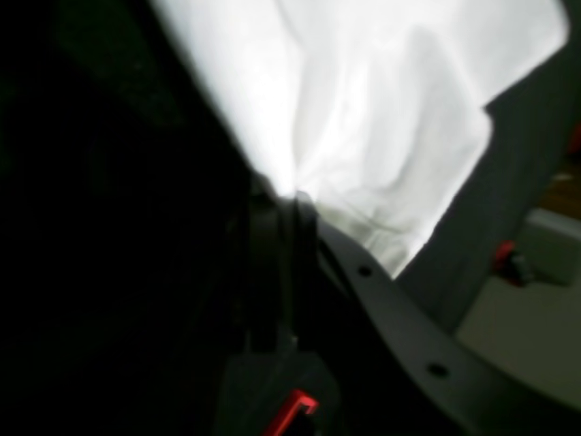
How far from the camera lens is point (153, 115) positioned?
0.103m

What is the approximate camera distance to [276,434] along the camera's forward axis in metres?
0.231

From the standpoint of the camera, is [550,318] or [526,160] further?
[550,318]

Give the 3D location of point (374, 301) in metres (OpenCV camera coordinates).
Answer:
(0.016, 0.016, 0.071)

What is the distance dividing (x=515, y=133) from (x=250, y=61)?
367mm

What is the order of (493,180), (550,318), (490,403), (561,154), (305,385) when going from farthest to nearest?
(550,318), (561,154), (493,180), (305,385), (490,403)

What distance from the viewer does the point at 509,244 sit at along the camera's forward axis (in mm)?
565

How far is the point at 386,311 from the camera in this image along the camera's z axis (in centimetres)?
6.9

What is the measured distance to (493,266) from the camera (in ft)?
1.855

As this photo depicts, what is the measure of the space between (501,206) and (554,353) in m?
1.444

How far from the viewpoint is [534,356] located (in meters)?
1.526

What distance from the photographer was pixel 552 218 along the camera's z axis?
1.590 meters

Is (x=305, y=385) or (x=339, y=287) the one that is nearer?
(x=339, y=287)

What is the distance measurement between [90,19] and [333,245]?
3.01 inches

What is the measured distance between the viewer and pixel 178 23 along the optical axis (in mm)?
88

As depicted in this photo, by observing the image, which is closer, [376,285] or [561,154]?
[376,285]

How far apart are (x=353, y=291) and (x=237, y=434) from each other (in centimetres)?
17.9

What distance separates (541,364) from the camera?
150.3cm

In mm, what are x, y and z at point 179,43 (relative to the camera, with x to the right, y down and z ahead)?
(-27, -42, 90)

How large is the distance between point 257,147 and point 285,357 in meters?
0.148

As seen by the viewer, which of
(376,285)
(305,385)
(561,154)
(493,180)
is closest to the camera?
(376,285)

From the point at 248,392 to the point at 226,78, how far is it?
6.53 inches

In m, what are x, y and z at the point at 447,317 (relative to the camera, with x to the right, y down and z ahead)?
(0.206, 0.131, 0.495)
